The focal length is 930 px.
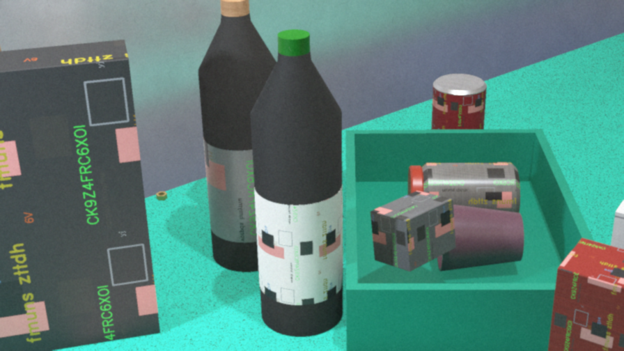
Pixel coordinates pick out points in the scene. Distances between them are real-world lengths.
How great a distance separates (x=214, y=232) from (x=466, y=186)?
303 millimetres

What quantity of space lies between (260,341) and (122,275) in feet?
0.511

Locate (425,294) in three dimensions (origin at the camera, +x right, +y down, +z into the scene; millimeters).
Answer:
(110, 115, 901)

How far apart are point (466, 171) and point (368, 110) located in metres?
0.590

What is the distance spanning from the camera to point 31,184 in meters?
0.863

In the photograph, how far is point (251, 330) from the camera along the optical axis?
971mm

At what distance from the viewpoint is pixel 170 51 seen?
1383 mm

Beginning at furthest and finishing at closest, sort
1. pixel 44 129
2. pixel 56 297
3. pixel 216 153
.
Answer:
pixel 216 153 > pixel 56 297 > pixel 44 129

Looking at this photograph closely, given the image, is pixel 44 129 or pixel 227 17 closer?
pixel 44 129

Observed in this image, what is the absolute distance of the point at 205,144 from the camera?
1028 mm

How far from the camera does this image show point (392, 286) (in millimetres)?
905

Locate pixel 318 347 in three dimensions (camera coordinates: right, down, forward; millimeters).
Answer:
(7, 174, 943)

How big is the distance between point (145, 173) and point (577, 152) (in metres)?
0.646

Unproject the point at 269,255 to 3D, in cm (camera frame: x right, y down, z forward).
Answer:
(-4.3, 8.0, 92.9)

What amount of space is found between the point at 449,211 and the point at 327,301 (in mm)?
162

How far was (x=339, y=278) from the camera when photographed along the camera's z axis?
0.957m

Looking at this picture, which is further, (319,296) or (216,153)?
(216,153)

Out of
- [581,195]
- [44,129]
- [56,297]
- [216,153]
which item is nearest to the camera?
[44,129]

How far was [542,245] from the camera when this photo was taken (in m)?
1.105

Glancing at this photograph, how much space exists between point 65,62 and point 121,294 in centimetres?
24.9

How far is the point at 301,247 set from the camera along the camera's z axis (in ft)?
2.987

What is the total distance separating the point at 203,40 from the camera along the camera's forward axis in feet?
4.631
